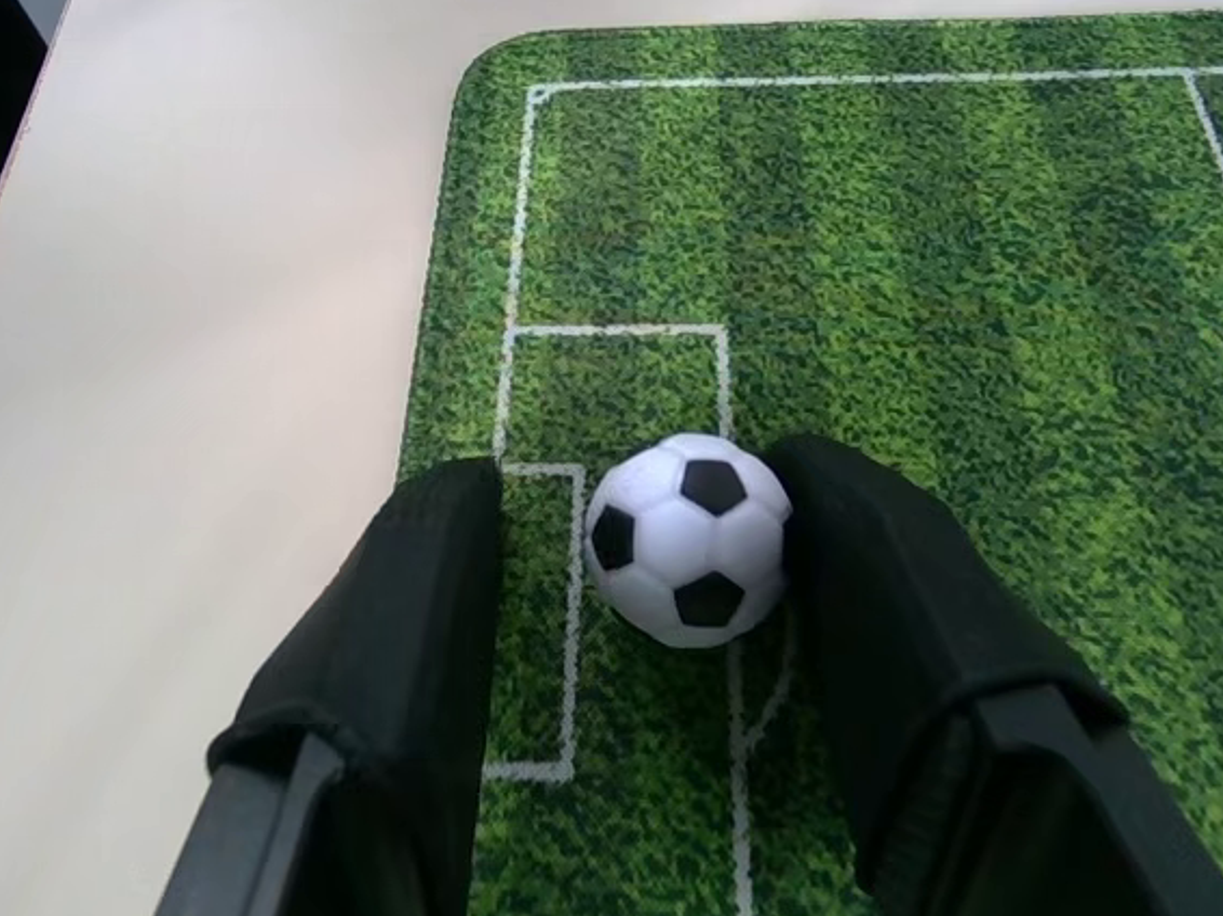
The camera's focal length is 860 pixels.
Would a 0.04 m slot accommodate the soccer ball at (x=690, y=541) widthwise?
[A] No
[B] Yes

B

